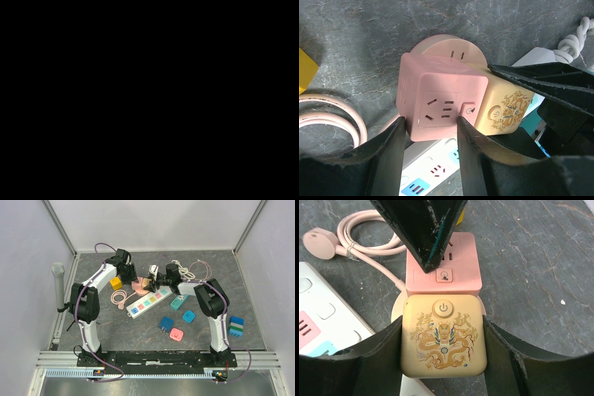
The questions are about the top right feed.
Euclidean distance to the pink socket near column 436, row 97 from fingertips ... 1.1 inches
